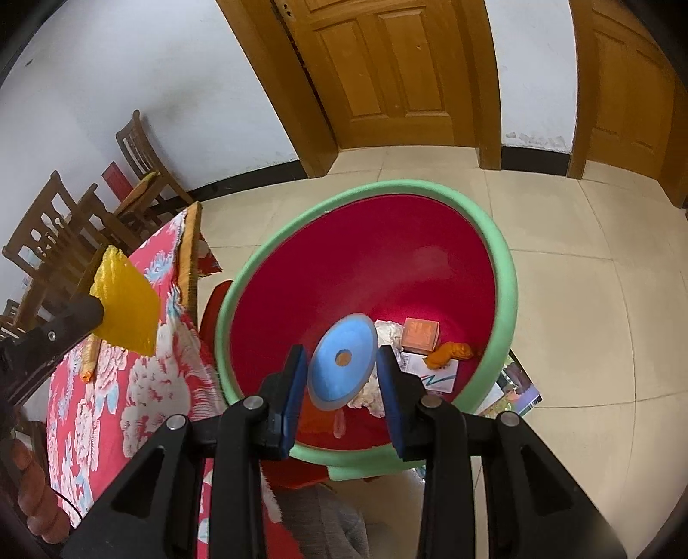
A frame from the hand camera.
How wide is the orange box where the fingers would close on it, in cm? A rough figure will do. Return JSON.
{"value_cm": 5}
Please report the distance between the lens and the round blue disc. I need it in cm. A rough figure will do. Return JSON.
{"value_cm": 13}
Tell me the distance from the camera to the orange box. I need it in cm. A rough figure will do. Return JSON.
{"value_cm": 36}
